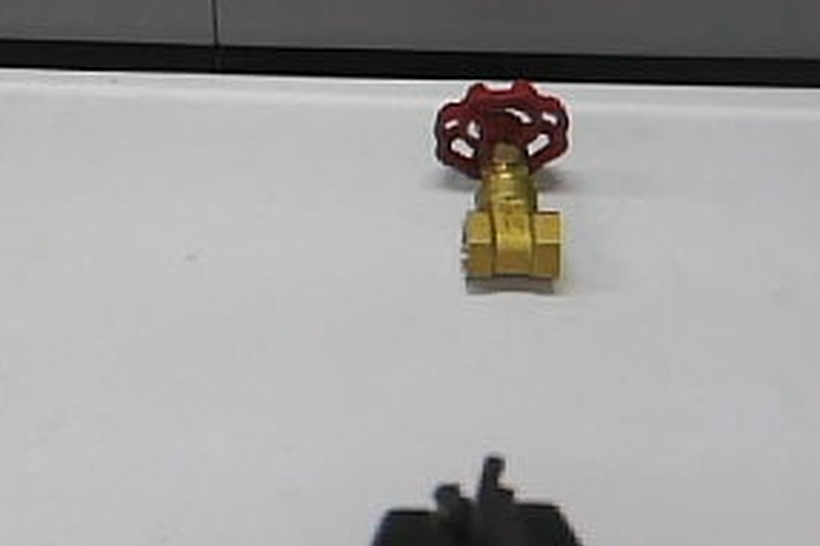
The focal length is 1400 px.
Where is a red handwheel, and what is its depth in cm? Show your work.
Location: (490, 118)
Edges: (435, 133), (566, 123)
Span in pixels = √((566 - 435)² + (133 - 123)²) = 131 px
True span ≈ 5.0 cm
Depth = focal length × true span / span in pixels = 1400 × 5.0 / 131 = 53.4 cm
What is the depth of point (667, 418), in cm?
46.4
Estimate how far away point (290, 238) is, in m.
0.520
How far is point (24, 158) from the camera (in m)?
0.546
